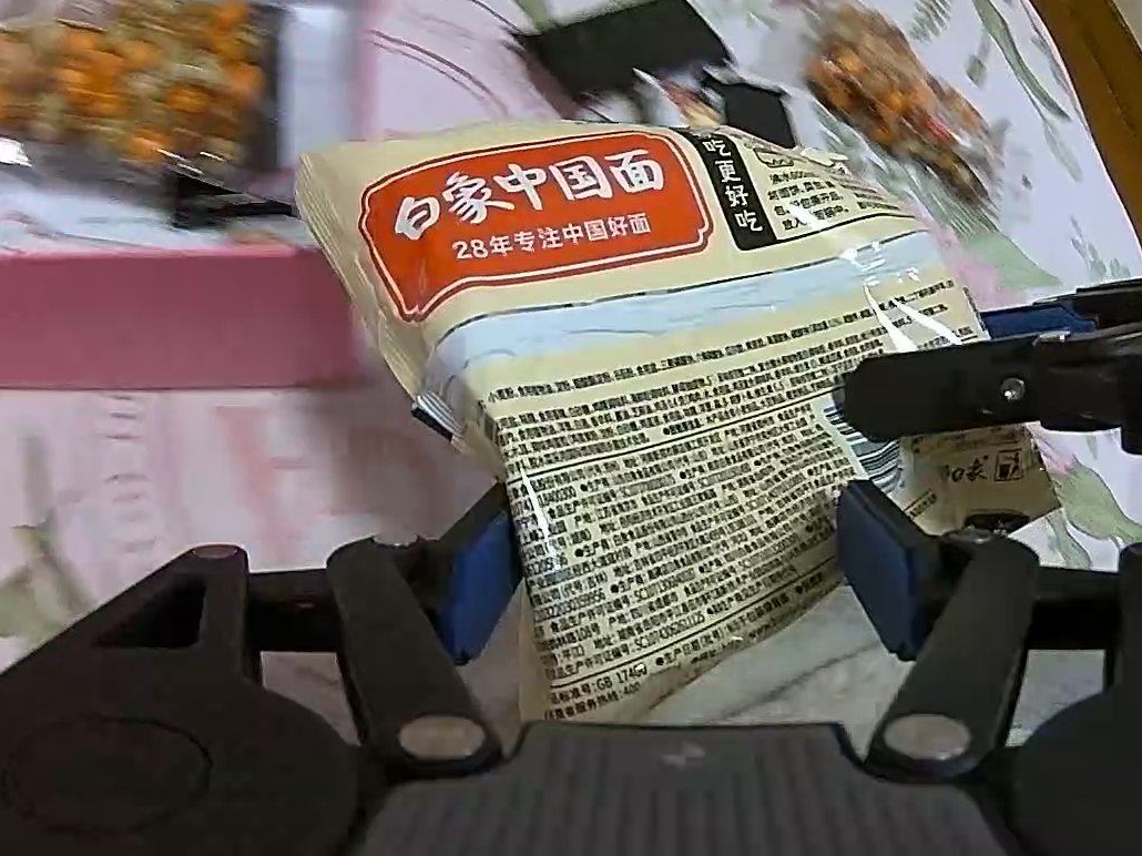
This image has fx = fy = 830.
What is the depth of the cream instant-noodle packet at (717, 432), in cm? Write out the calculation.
Actual size ~ 11.6 cm
Opposite edges: (576, 120), (800, 616)
Size in pixels = sqrt((800 - 576)**2 + (616 - 120)**2) = 544 px
Distance = focal length * actual size / size in pixels = 830 * 11.6 / 544 = 17.7 cm
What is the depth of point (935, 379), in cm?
16.5
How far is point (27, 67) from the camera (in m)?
0.25
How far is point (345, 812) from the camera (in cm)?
5.0
